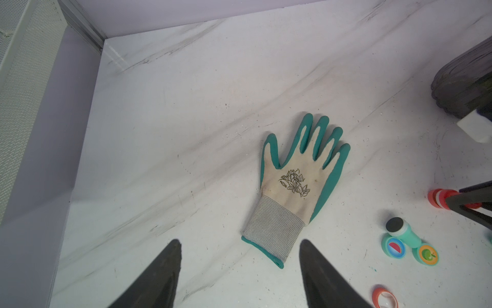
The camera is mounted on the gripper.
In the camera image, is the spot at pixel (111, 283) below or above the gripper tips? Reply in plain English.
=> In the camera image, the spot at pixel (111, 283) is below the gripper tips.
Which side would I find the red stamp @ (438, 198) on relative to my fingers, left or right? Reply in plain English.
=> That's right.
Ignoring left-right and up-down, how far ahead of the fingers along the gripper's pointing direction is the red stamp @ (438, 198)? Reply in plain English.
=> 5.0 inches from the fingertips.
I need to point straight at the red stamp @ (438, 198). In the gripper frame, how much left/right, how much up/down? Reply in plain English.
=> Go 11.0 inches to the right and 3.1 inches down.
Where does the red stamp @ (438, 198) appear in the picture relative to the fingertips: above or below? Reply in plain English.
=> The red stamp @ (438, 198) appears above the fingertips in the picture.
